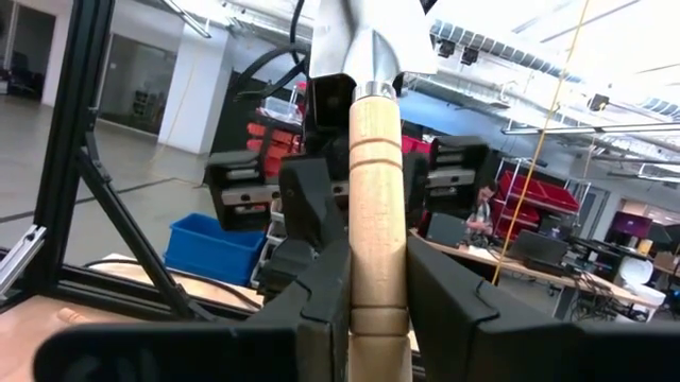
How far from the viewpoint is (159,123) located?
16.619 ft

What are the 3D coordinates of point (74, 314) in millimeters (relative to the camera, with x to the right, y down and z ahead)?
(-368, 169, 468)

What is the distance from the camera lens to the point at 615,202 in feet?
15.77

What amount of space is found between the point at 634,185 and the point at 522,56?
2.64 metres

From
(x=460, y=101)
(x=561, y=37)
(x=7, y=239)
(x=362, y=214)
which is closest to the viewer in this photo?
(x=362, y=214)

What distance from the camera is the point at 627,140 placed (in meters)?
4.77

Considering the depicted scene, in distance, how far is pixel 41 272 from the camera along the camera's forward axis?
20.11 inches

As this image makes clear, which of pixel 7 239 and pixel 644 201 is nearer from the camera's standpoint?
pixel 7 239

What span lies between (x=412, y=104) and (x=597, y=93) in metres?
2.27

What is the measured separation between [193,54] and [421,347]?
5.73 metres

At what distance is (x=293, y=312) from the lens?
6.0cm

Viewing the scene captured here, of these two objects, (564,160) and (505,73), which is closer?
(505,73)

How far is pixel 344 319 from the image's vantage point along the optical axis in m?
0.08

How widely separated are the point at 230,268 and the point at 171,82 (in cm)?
405.9

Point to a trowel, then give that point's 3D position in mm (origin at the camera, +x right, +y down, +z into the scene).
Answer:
(378, 212), at (11, 6, 100)

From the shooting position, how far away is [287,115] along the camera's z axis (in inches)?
104.66

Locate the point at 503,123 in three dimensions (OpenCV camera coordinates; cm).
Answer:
(238.6, -101.9, 505.5)

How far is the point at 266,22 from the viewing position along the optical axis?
478.6cm
